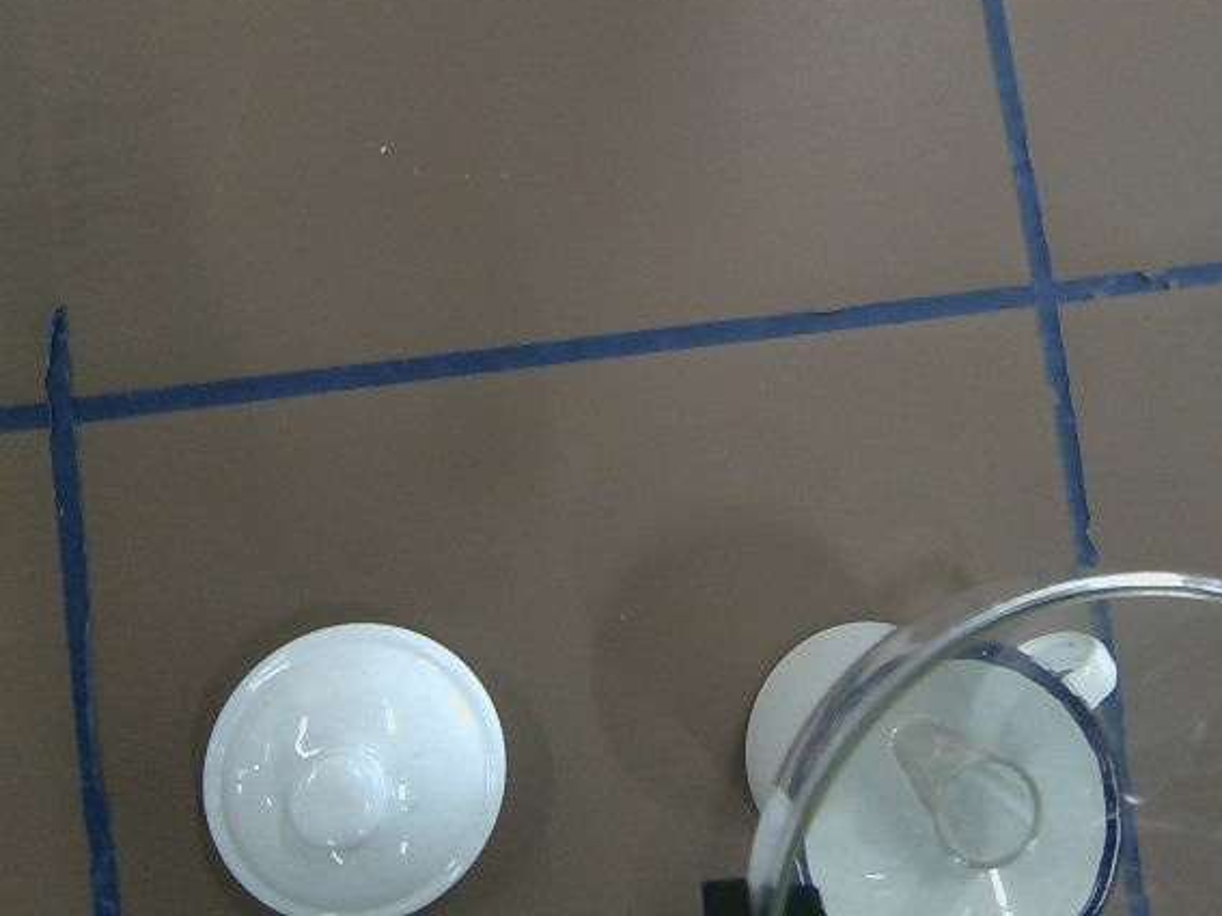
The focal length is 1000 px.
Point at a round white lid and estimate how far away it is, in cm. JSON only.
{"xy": [356, 766], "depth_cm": 38.0}
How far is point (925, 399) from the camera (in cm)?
44.8
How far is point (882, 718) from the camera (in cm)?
22.5
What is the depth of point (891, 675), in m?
0.211
